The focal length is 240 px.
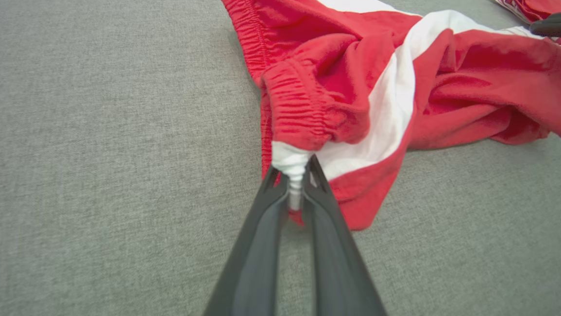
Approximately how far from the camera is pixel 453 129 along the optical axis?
0.517 feet

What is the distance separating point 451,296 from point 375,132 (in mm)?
104

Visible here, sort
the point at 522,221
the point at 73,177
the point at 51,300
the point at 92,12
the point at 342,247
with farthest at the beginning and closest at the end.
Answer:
the point at 92,12, the point at 522,221, the point at 73,177, the point at 51,300, the point at 342,247

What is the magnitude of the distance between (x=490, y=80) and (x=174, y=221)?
0.751ft

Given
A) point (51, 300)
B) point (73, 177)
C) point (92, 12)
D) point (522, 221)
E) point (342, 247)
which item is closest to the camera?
point (342, 247)

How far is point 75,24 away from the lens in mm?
188

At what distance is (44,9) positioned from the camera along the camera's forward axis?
19.7 centimetres

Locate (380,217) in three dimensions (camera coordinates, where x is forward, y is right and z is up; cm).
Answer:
(14.1, 5.9, -3.5)

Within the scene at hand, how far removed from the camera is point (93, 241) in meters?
0.116

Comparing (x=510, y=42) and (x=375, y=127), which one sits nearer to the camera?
(x=375, y=127)

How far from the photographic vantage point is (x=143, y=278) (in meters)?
0.113

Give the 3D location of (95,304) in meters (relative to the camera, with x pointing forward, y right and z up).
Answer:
(0.106, -0.082, -0.065)

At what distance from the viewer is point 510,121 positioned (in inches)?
6.70

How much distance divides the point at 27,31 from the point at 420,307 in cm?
33.9

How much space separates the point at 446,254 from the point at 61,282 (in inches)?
7.88

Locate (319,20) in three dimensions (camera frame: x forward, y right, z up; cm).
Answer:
(15.5, 2.7, 9.4)

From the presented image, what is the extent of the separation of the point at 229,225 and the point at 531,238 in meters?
0.200

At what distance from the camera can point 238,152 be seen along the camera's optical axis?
0.477 ft

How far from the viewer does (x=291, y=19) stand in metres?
0.159

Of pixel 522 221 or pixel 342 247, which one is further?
pixel 522 221

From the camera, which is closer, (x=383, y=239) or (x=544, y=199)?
(x=383, y=239)

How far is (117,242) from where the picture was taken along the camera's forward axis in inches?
4.62

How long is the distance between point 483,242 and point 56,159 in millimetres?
259
